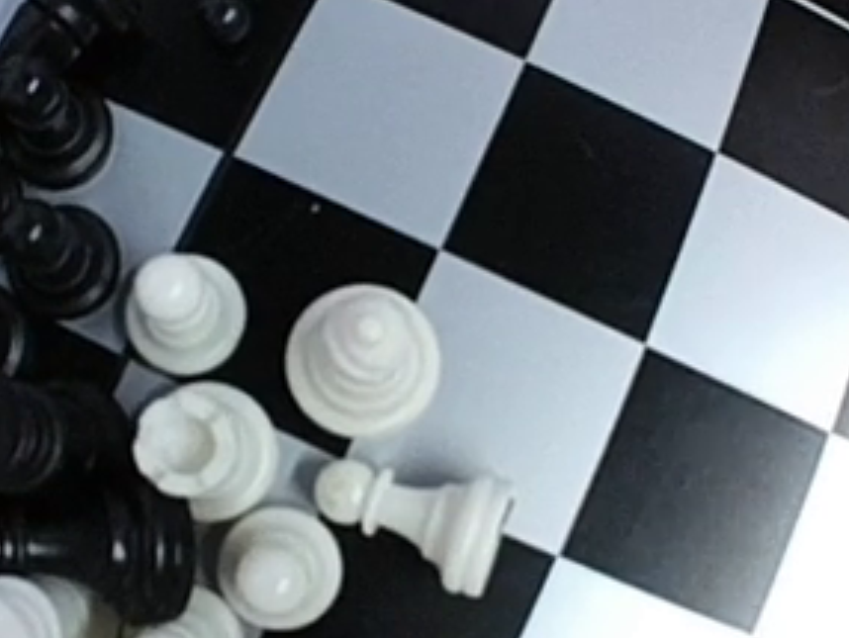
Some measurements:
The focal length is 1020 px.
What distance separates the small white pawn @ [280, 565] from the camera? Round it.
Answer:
approx. 5 inches
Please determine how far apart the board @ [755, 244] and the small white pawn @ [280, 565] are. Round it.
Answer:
approx. 3 inches
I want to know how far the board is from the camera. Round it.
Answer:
approx. 6 inches
